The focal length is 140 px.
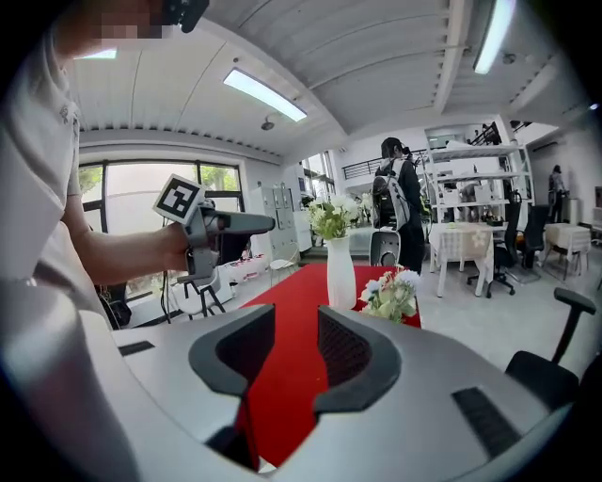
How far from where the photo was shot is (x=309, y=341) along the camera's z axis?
322mm

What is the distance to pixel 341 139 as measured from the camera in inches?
106.08

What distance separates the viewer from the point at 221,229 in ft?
0.689

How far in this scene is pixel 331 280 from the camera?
419mm

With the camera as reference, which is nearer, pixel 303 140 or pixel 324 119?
pixel 324 119

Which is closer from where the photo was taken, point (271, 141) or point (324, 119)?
point (324, 119)

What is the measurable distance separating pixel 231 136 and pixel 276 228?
206.6 cm

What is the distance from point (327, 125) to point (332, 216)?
10.194ft

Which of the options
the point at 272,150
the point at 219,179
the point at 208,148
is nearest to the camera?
the point at 208,148

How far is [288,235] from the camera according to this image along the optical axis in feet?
10.510

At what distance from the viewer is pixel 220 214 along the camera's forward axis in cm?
20.7

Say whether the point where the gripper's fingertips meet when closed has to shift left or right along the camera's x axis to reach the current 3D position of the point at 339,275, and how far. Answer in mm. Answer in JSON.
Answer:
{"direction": "right", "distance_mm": 129}

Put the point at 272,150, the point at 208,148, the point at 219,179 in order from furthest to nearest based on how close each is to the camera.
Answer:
1. the point at 272,150
2. the point at 219,179
3. the point at 208,148

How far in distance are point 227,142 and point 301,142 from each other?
5.591 feet

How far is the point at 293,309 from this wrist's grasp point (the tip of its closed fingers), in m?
0.423

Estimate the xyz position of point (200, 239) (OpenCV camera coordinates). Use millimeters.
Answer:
(-143, 2, 185)

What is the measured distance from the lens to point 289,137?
2.792 metres

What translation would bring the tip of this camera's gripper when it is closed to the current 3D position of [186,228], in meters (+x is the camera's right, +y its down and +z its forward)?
(-0.154, -0.067, 0.068)

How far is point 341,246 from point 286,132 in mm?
3097

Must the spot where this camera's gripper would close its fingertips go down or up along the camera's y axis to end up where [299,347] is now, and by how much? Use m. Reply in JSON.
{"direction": "down", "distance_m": 0.222}

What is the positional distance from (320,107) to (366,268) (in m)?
2.302

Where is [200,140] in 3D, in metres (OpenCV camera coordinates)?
(-1.765, -1.756, 1.975)

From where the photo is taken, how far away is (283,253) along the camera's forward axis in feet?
10.046

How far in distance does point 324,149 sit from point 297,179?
5.077 ft

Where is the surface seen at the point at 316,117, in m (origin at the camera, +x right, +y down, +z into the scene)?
(0.331, -2.228, 2.156)

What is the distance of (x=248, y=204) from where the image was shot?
2.995 meters
